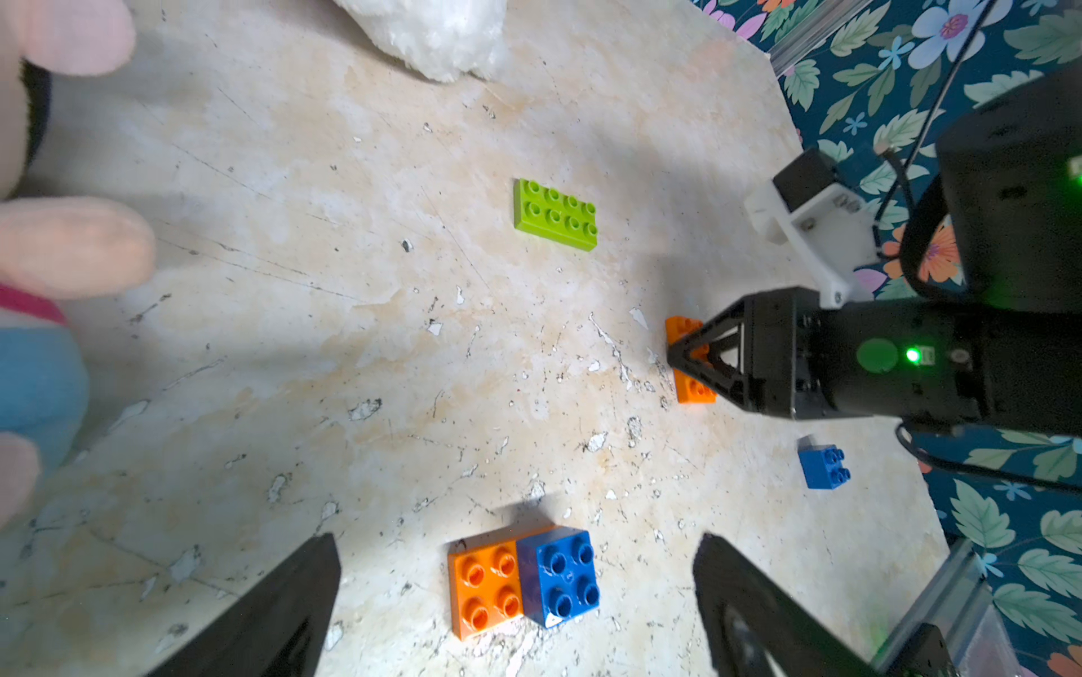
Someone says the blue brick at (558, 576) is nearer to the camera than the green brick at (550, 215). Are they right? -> yes
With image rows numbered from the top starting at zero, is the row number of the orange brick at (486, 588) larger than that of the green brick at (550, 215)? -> yes
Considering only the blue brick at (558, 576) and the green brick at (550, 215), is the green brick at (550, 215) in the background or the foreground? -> the background
